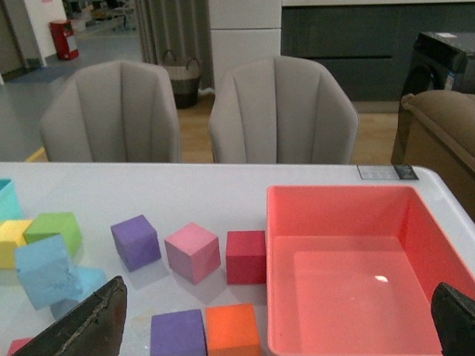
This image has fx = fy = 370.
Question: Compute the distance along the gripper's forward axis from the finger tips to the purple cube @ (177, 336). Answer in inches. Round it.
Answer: 9 inches

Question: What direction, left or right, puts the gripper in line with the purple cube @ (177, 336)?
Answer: left

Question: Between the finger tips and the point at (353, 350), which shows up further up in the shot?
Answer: the finger tips

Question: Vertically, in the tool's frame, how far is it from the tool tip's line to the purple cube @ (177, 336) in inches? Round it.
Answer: down 11 inches

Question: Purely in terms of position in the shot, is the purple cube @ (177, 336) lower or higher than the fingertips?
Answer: lower

